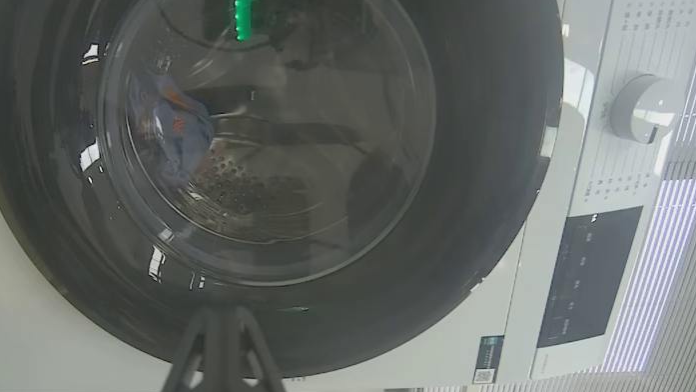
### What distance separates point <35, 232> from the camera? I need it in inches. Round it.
16

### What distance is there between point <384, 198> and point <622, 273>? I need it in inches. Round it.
10

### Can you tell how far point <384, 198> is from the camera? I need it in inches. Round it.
19

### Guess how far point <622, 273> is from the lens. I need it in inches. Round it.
22

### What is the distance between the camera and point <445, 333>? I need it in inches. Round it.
21

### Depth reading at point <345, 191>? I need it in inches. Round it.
19

